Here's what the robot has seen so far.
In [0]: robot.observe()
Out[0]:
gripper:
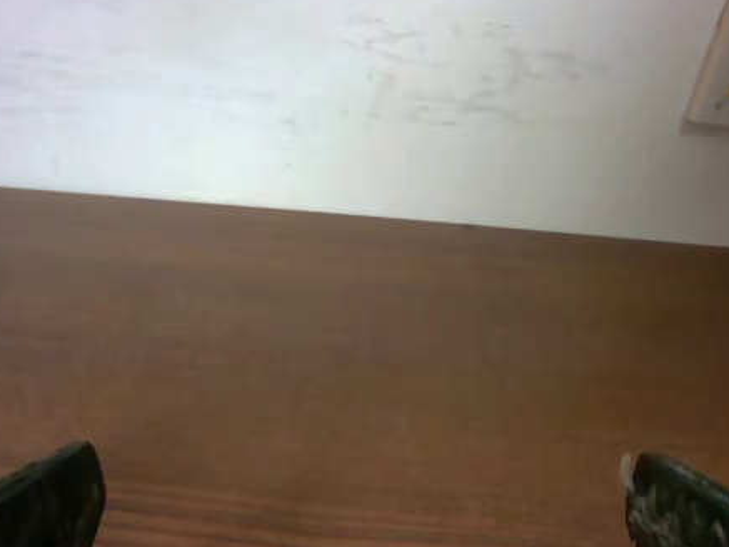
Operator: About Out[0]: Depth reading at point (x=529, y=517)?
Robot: It's 0.290 m away.
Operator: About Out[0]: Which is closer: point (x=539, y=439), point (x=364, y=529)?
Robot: Point (x=364, y=529) is closest.
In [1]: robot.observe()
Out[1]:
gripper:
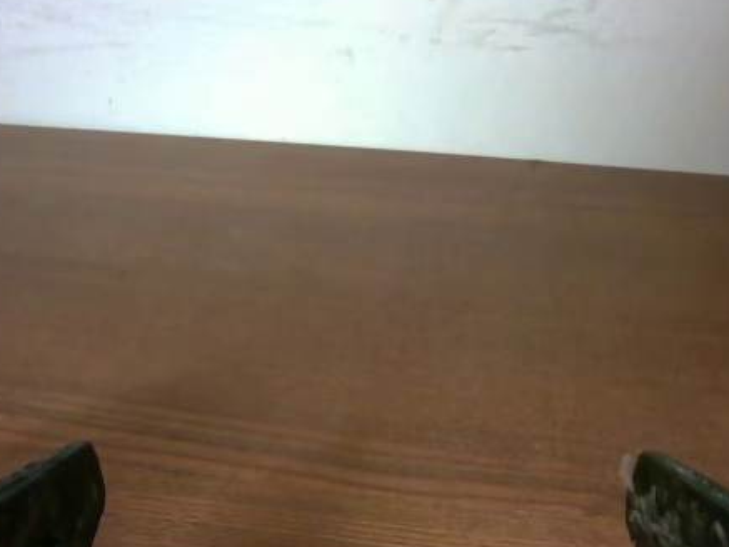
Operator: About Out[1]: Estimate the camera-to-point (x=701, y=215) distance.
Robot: About 0.501 m from the camera.
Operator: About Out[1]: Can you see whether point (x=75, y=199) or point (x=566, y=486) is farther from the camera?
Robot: Point (x=75, y=199), I'd say.
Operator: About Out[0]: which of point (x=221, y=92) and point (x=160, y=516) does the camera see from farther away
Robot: Point (x=221, y=92) is farther.
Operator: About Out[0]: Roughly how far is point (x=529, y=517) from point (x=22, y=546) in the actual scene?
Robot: It comes to 0.272 m.
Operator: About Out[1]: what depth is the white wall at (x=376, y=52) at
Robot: Somewhere near 0.546 m.
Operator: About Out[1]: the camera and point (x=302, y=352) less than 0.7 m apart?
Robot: Yep
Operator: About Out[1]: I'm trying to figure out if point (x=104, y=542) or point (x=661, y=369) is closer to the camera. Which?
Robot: Point (x=104, y=542) is closer to the camera.
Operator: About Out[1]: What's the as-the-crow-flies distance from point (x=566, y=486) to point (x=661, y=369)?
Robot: Somewhere around 0.118 m.
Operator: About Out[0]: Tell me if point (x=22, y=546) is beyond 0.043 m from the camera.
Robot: Yep
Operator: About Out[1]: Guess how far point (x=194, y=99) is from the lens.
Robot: Its depth is about 0.590 m.
